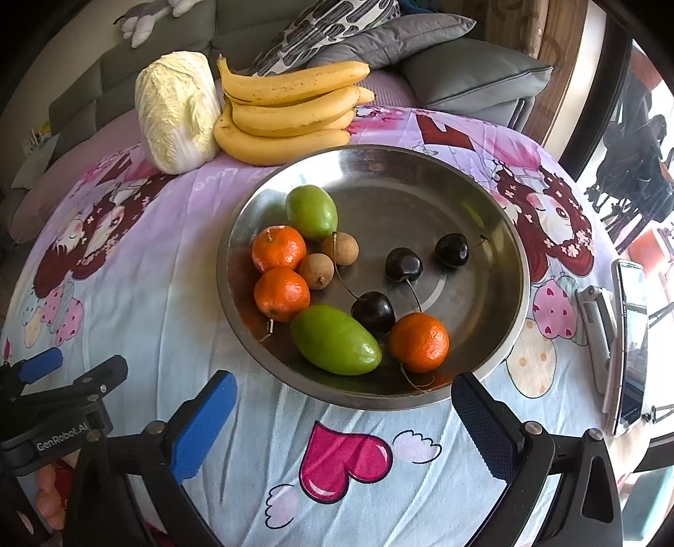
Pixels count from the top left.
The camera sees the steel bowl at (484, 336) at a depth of 158 millimeters.
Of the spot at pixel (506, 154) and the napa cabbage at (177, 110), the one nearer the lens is the napa cabbage at (177, 110).
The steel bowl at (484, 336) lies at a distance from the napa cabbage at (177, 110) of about 361 millimeters.
